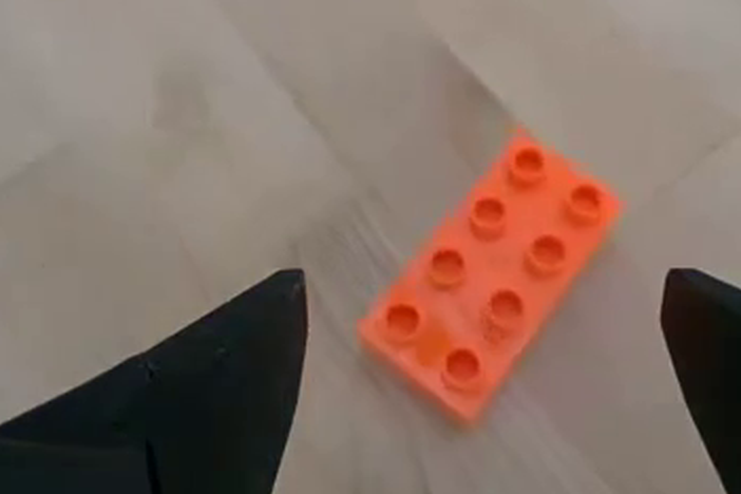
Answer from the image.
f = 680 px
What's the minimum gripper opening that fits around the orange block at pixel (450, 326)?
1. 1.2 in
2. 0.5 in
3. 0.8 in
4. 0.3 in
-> 1
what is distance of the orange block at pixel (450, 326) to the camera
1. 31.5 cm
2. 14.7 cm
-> 2
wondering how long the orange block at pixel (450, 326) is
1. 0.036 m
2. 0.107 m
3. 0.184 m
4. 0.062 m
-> 4
